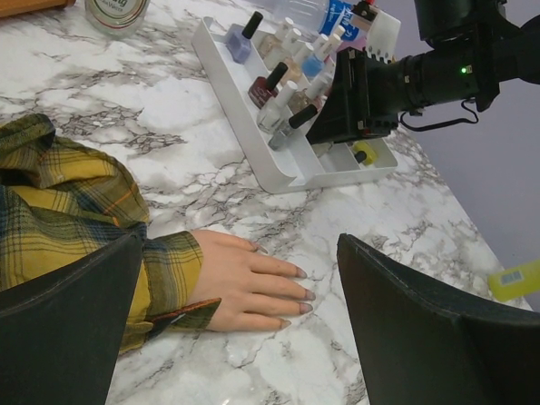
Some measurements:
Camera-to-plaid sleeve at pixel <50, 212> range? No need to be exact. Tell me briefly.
Looks like 22 cm.
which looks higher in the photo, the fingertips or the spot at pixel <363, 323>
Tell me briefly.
The fingertips are higher in the photo.
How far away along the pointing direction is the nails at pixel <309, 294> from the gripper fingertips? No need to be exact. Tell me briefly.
That'd be 7 cm.
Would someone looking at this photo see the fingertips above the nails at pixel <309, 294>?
Yes.
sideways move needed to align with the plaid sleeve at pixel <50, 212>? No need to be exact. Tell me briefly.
About 12 cm to the left.
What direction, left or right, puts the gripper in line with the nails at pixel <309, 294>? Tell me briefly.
For the nails at pixel <309, 294>, it's right.
